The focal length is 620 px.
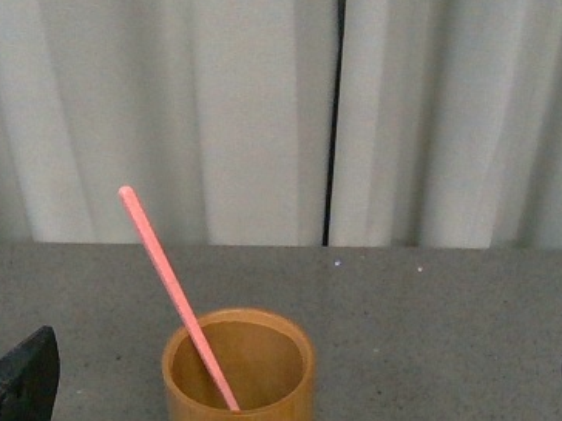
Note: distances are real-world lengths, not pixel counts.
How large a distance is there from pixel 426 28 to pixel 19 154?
1.347 ft

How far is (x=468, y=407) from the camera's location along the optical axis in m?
0.458

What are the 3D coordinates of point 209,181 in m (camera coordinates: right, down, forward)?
(-0.073, -0.030, 0.616)

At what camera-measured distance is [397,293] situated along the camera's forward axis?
0.575 metres

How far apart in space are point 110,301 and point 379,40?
33.2cm

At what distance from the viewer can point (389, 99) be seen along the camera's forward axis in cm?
56.2

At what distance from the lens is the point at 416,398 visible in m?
0.464

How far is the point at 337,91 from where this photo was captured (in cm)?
58.5

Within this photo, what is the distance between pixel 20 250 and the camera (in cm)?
62.7

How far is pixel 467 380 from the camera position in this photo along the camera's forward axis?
0.483m

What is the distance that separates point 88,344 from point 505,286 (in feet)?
1.262

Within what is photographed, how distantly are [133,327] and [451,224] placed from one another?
0.336 m

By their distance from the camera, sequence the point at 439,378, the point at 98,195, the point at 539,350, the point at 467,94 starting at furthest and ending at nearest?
1. the point at 98,195
2. the point at 467,94
3. the point at 539,350
4. the point at 439,378

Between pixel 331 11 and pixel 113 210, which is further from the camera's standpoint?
pixel 113 210

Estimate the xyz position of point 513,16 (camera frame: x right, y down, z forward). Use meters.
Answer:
(0.193, -0.162, 0.518)

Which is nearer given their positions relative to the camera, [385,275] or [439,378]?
[439,378]

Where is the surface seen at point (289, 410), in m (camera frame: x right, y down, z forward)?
(0.004, 0.097, 0.299)

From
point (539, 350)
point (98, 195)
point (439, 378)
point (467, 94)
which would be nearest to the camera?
point (439, 378)

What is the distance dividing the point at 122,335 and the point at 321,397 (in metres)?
0.178

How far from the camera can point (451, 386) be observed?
476 millimetres

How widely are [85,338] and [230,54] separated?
0.276m

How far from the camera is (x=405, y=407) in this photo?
456mm

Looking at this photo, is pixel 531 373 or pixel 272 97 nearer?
pixel 531 373
